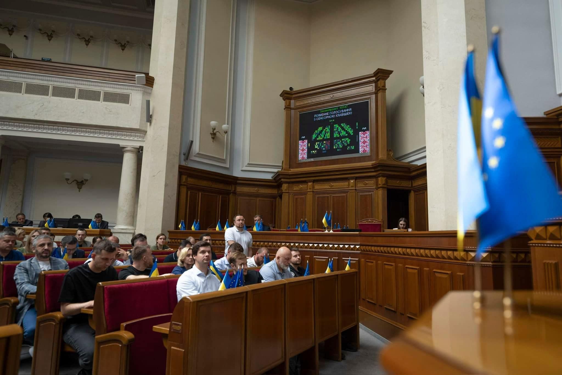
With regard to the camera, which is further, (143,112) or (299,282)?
(143,112)

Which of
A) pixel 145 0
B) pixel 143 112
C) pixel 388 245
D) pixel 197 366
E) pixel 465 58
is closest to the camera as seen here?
pixel 197 366

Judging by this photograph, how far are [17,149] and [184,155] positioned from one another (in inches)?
215

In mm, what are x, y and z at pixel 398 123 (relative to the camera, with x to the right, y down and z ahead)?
(3379, -1858, 10938)

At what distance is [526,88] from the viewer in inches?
246

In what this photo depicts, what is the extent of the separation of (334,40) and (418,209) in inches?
266

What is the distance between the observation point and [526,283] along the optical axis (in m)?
3.72

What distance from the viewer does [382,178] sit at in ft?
32.1

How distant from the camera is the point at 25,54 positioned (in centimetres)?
1320

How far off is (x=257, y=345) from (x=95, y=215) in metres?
9.43

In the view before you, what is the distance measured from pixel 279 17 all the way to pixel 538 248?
1241 centimetres

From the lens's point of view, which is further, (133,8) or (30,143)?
(133,8)

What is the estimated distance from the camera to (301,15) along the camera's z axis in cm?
1366

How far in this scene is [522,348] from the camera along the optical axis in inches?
29.5

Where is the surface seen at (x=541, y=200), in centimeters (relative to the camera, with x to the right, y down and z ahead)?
(86, 4, 126)

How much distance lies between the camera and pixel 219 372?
8.37ft

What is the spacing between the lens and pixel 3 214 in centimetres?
1143

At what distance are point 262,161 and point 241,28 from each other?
457 centimetres

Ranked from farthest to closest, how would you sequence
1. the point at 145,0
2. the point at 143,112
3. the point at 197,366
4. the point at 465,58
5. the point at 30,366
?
the point at 145,0
the point at 143,112
the point at 465,58
the point at 30,366
the point at 197,366

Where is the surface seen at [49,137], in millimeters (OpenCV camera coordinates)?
(-5833, -1262, 9547)

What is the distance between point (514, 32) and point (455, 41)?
43.6 inches

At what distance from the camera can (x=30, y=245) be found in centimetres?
516

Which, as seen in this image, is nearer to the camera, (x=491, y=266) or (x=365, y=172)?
(x=491, y=266)
